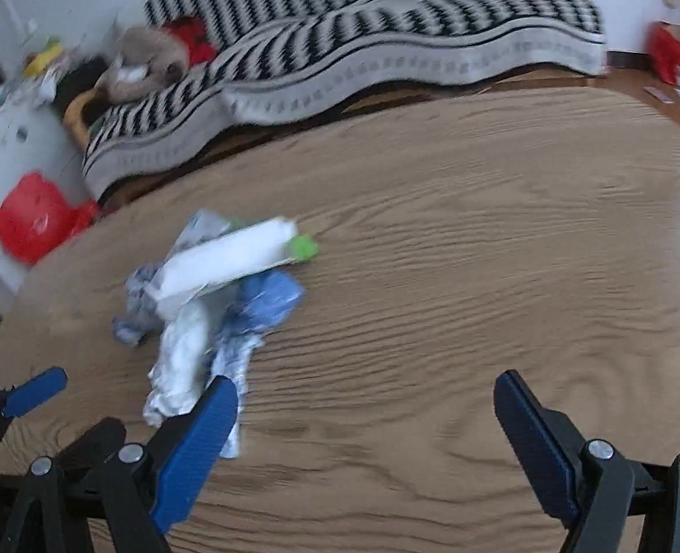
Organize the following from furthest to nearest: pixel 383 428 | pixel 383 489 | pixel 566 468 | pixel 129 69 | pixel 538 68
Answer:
pixel 129 69 > pixel 538 68 > pixel 383 428 > pixel 383 489 > pixel 566 468

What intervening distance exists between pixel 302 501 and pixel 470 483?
90mm

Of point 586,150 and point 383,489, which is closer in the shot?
point 383,489

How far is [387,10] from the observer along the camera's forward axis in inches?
29.18

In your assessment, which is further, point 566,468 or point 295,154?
point 295,154

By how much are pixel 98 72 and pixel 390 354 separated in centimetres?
177.2

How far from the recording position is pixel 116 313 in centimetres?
32.4

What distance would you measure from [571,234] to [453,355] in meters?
0.130

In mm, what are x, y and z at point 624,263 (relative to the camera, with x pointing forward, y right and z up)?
(188, 196, 10)

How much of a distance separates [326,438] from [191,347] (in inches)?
4.20

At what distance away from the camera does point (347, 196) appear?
1.040 ft

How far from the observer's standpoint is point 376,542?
0.462 feet

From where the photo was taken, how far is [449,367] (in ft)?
0.623

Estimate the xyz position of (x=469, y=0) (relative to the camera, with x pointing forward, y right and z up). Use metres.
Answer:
(0.671, 0.317, 0.723)

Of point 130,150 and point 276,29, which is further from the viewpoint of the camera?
point 276,29

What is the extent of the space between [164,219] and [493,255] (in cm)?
38.0

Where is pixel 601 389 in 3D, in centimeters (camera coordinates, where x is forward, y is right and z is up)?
(14.9, 14.3, -6.2)

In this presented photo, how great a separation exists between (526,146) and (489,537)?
0.323 m

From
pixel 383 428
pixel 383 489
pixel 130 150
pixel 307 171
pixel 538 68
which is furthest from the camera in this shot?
pixel 130 150

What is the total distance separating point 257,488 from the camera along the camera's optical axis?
0.176 metres

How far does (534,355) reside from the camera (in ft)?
0.580

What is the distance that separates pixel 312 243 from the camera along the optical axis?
0.888 ft

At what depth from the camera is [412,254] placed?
25.0cm
